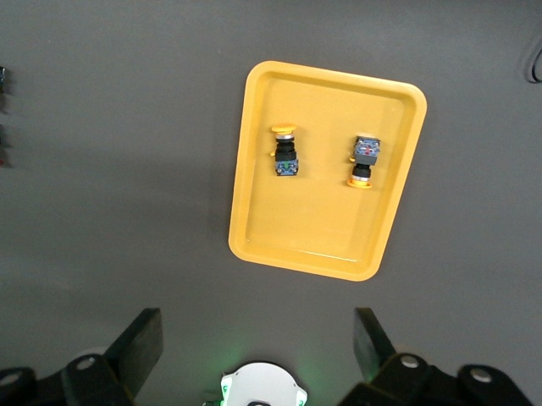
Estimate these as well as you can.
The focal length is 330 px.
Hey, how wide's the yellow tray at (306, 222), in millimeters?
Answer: ~263 millimeters
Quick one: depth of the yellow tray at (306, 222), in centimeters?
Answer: ~57.6 centimeters
